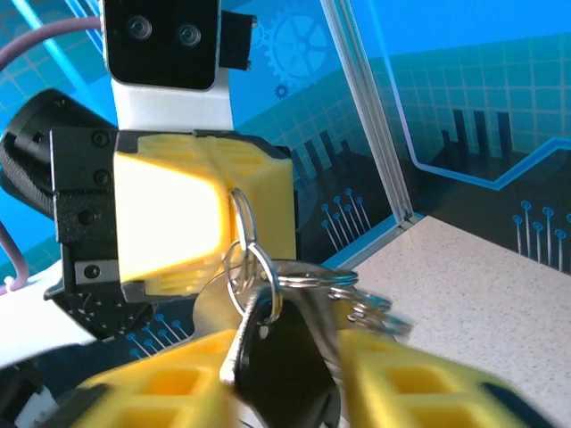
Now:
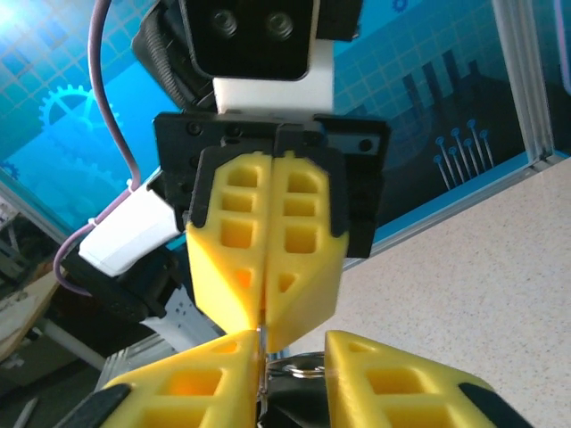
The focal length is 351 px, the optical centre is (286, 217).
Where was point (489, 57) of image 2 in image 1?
[355, 137]
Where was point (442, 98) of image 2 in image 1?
[323, 170]
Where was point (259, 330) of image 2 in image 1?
moved
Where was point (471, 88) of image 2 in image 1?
[345, 162]
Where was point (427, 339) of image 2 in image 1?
hidden
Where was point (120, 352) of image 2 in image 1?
out of view
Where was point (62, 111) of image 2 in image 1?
out of view
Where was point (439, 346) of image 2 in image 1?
hidden
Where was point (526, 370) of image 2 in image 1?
hidden
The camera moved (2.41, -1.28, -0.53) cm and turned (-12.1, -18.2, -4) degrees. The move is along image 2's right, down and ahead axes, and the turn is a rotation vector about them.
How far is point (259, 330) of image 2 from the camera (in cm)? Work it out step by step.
Match in image 1: it moved, so can't triangulate
Estimated depth ≈ 9.3 cm
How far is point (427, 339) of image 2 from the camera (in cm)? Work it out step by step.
Match in image 1: hidden, so can't triangulate
Estimated depth ≈ 59.2 cm
